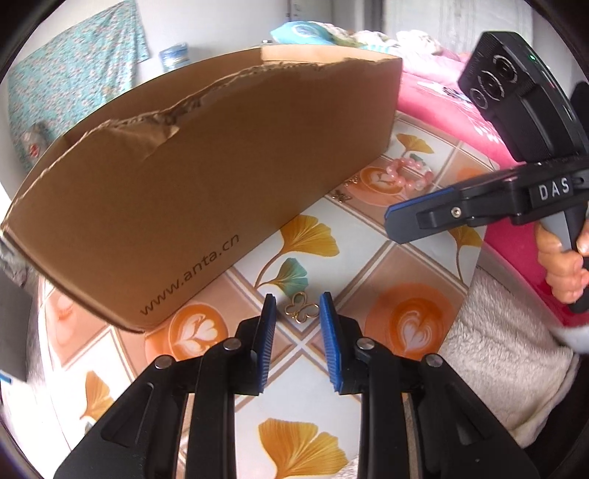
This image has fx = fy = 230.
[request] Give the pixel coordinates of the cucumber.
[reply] No cucumber in this image
[request] Is the camera closer to the point at column 125, row 244 than to the point at column 450, row 272?
[reply] Yes
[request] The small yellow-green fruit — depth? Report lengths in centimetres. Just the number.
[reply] No small yellow-green fruit visible
[request] Where in the image can you see a pink blanket?
[reply] column 459, row 118
[request] I want to know how far the point at column 143, row 163 is from the point at column 329, row 201. Report lengths in centimetres. Just the number.
[reply] 14.1
[request] The point at column 279, row 377 or the tabletop at pixel column 371, row 235, which one's closer?
[reply] point at column 279, row 377
